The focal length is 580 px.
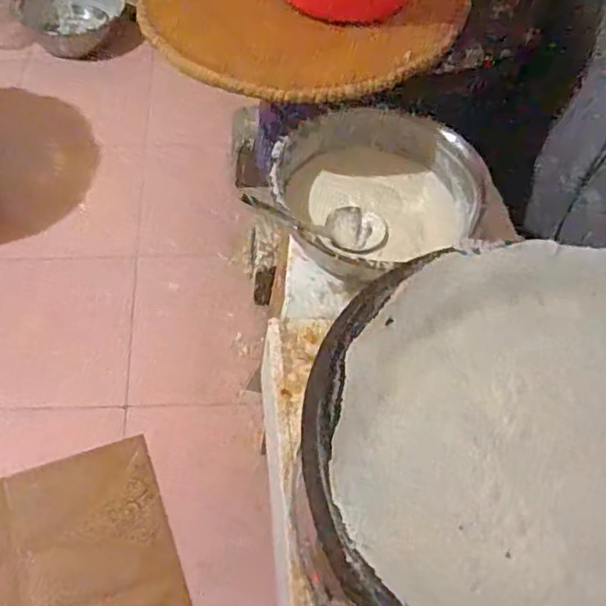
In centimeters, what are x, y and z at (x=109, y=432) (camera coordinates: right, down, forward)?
(-52.9, 35.6, 152.1)

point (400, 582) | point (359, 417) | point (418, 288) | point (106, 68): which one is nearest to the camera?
point (400, 582)

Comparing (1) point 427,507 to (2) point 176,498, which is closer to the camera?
(1) point 427,507

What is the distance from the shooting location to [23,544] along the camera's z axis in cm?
128.4

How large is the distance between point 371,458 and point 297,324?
466 millimetres

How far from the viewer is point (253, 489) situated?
147.7cm

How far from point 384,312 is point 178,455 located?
104.9 centimetres

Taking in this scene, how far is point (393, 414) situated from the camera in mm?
603

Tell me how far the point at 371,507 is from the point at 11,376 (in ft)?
4.472

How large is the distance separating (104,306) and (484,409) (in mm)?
1342

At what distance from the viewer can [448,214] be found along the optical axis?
1130 mm

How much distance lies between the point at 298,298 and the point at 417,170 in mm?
368

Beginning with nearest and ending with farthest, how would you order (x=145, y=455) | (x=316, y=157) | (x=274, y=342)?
1. (x=274, y=342)
2. (x=316, y=157)
3. (x=145, y=455)

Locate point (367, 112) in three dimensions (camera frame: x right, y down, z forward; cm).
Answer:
(12.1, -37.0, 116.8)

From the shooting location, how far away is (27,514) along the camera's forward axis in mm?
1326

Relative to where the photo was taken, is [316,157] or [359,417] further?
[316,157]

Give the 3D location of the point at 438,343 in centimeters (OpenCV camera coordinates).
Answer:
(14.5, 4.6, 65.8)

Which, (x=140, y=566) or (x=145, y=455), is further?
(x=145, y=455)

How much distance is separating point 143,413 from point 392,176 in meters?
0.906

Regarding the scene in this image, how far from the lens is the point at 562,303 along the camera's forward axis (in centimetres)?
70.7

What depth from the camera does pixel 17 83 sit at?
2.398 meters

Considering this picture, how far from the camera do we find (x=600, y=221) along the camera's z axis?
1.176m

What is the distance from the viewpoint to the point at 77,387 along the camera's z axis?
1584mm
